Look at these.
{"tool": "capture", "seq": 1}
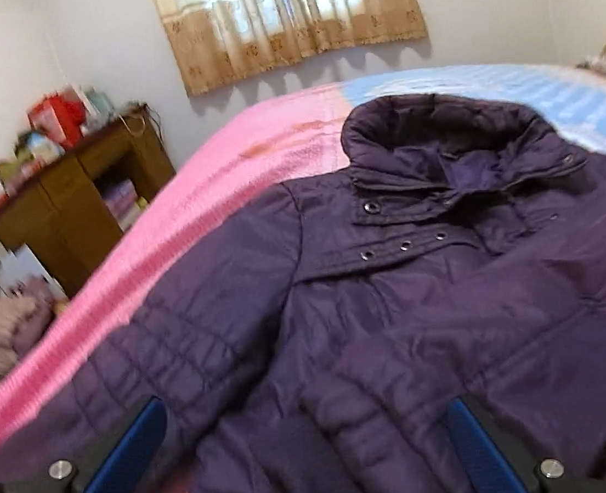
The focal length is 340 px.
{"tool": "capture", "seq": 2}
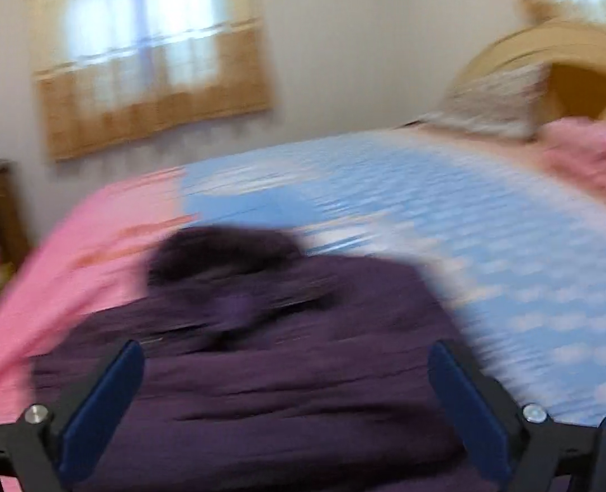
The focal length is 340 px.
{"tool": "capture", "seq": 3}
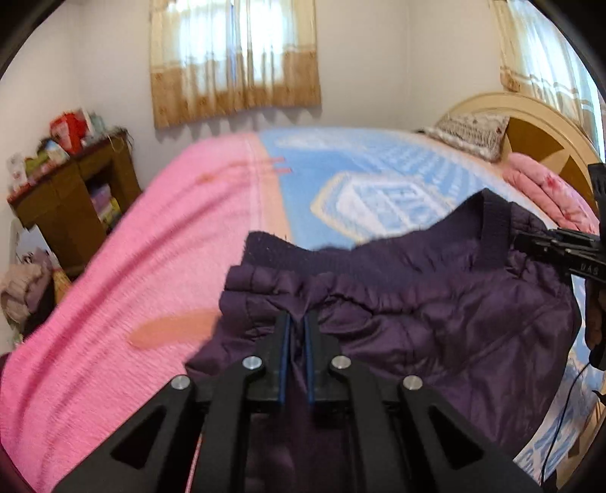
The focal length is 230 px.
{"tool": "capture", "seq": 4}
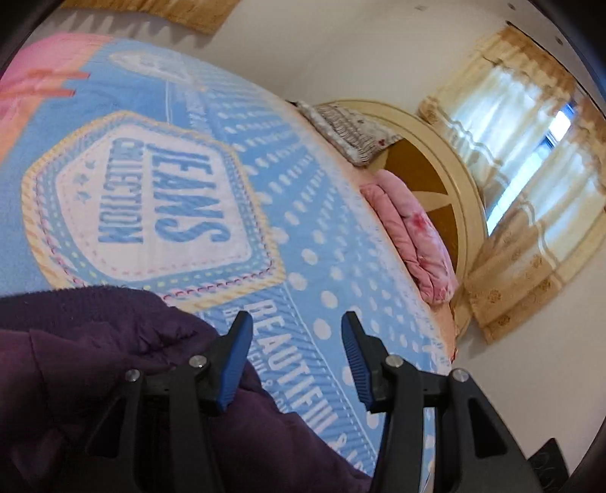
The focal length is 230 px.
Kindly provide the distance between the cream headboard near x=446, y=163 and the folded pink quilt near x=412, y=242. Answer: Roughly 68.1 cm.
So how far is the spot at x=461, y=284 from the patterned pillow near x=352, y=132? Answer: roughly 104.9 cm
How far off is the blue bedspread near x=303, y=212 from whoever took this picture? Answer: Estimated at 44.9 cm.
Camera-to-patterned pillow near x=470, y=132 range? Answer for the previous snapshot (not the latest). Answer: I'd say 103.8 cm.
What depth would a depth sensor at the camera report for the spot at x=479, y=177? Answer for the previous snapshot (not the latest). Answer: It's roughly 71.7 cm from the lens.
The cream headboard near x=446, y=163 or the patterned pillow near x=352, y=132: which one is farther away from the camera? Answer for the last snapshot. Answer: The patterned pillow, it's more distant.
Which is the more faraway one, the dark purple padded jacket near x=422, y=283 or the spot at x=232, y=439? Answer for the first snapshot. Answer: The dark purple padded jacket near x=422, y=283 is deeper.
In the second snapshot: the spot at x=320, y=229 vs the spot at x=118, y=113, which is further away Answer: Farther: the spot at x=118, y=113
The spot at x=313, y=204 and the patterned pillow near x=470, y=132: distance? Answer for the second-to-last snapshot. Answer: About 142.8 cm apart.
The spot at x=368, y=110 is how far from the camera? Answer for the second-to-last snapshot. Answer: Its depth is about 185.1 cm.
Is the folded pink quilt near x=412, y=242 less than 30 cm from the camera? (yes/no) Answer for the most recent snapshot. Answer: No
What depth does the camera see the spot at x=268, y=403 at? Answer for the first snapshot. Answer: Roughly 14.9 cm from the viewpoint.
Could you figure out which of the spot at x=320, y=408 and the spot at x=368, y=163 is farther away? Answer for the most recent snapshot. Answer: The spot at x=368, y=163 is more distant.
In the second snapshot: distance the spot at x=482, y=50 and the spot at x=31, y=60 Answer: I'd say 255.0 cm.
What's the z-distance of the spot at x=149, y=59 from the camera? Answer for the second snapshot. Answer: 162.9 cm, roughly.
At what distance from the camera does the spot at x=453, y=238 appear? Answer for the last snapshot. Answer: Roughly 99.0 cm.
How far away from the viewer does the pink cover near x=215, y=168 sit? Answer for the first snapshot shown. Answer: It's roughly 53.6 cm from the lens.
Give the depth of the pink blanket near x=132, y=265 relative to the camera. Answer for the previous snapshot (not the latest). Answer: I'd say 33.6 cm.
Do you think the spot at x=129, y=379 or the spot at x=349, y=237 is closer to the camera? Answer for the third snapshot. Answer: The spot at x=129, y=379 sits closer.
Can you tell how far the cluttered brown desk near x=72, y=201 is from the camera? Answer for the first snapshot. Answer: 131.3 cm or so.
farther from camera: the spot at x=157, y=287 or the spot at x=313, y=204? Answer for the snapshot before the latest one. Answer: That would be the spot at x=313, y=204.
